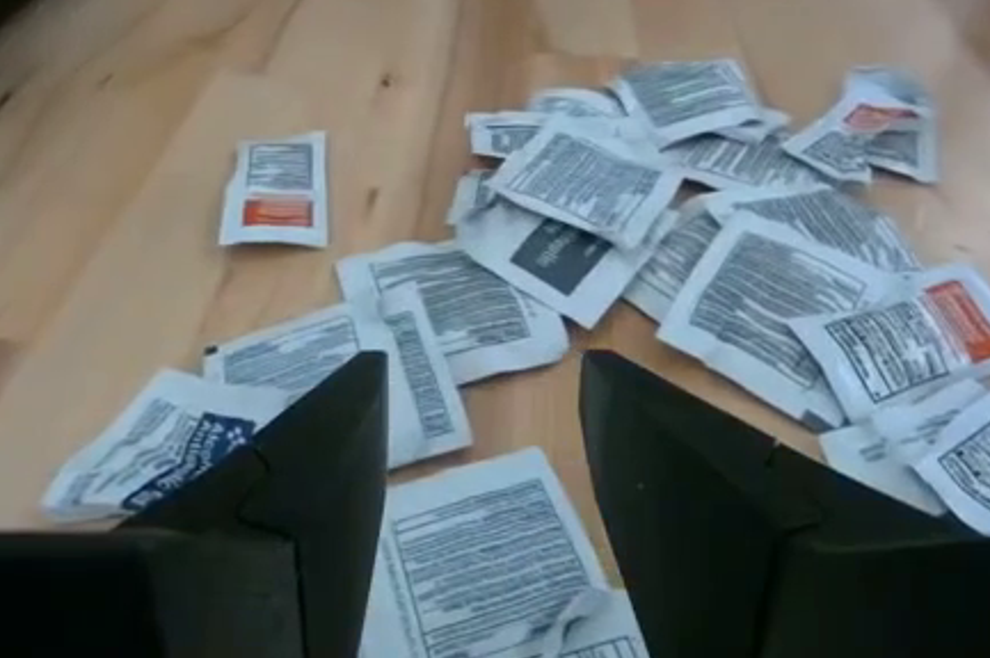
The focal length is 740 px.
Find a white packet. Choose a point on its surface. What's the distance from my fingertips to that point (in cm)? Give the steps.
Where the fingertips would meet: pixel (489, 389), depth ≈ 11.0 cm
White packet: pixel (275, 195), depth ≈ 24.3 cm
Ahead = object depth - fingertip depth = 24.3 - 11.0 = 13.3 cm
Right of the fingertips ≈ -5.8 cm
Down from the fingertips ≈ -4.0 cm
Straight-line distance = sqrt(ahead^2 + right^2 + down^2) = sqrt(13.3^2 + (-5.8)^2 + (-4.0)^2) = 15.1 cm
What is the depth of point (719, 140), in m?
0.25
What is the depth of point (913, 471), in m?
0.16
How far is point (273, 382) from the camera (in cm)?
18.5
